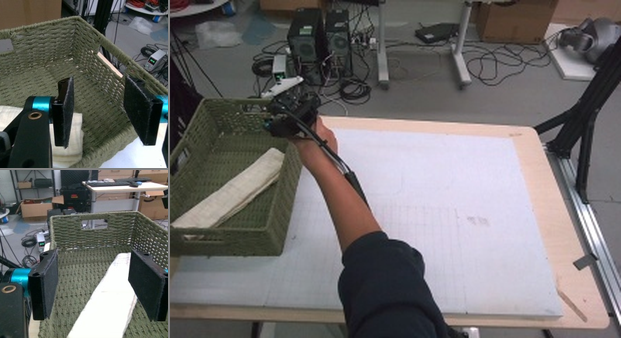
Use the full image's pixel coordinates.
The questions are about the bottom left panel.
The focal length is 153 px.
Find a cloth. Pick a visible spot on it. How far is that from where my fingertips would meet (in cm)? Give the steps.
Where the fingertips would meet: at (92, 264), depth ≈ 11.4 cm
Cloth: at (109, 299), depth ≈ 29.6 cm
Forward = object depth - fingertip depth = 29.6 - 11.4 = 18.2 cm
Right of the fingertips ≈ 5.0 cm
Down from the fingertips ≈ 8.1 cm
Distance = √(forward² + right² + down²) = √(18.2² + 5.0² + 8.1²) = 20.5 cm
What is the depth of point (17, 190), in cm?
288.1
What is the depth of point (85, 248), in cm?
49.7
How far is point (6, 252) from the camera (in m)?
1.804
